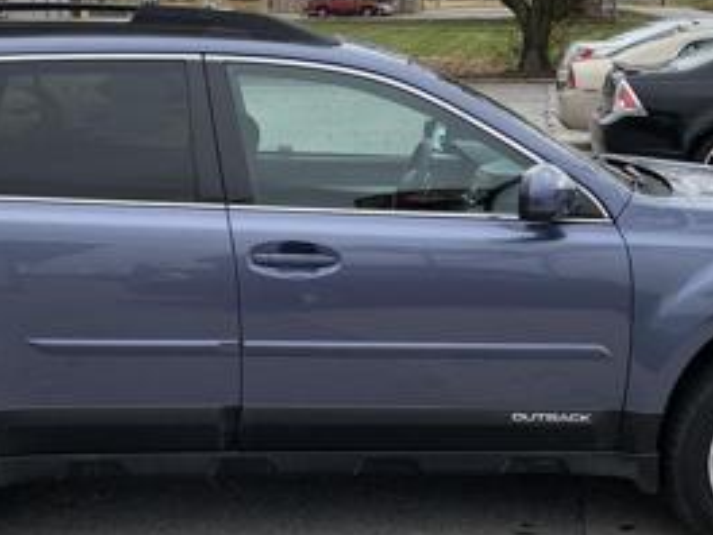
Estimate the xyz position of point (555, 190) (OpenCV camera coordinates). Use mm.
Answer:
(574, -222, 4029)

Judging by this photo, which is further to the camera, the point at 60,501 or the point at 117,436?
the point at 60,501

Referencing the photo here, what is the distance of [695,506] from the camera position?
4285 millimetres

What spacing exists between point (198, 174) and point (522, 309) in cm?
105

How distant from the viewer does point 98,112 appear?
4.15m

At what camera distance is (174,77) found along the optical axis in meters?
4.19

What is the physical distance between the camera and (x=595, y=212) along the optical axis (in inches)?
165

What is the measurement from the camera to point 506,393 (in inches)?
164

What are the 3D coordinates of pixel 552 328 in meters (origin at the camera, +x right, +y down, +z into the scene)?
(0.58, 0.18, 4.14)

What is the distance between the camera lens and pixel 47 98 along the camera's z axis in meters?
4.13

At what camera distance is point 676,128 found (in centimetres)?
1120

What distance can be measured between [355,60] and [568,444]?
4.43 ft

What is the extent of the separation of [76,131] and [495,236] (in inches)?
51.1

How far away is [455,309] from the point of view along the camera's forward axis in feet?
13.4

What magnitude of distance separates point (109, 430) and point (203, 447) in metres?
0.29

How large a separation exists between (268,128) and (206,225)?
1.27 feet

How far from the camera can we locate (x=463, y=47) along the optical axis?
123 ft

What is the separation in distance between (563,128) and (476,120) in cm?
1267

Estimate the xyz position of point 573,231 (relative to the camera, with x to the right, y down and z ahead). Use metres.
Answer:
(0.65, -0.11, 4.17)
